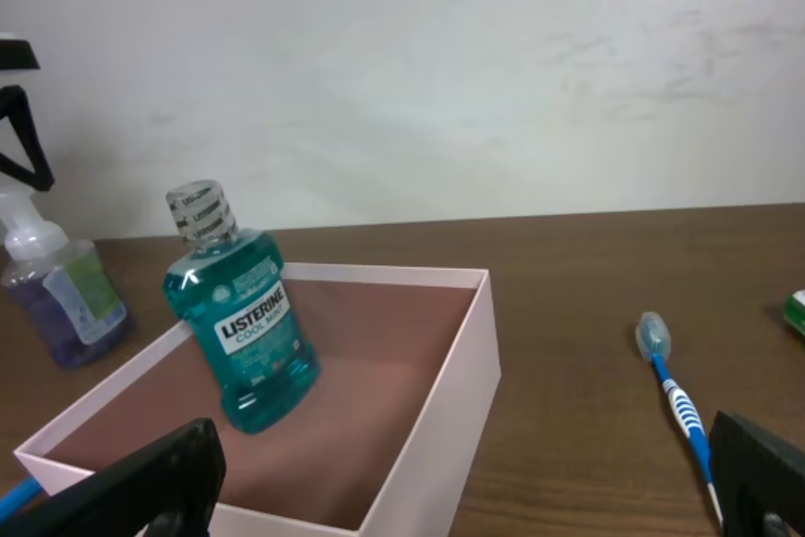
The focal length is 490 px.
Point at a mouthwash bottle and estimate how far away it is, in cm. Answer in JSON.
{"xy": [227, 297], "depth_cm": 29.9}
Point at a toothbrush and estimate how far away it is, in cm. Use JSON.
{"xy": [652, 328], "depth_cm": 35.8}
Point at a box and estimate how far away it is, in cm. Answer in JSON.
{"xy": [354, 470], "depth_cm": 30.9}
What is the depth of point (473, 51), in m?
0.54
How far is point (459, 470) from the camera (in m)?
0.28
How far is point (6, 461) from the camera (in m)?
0.36
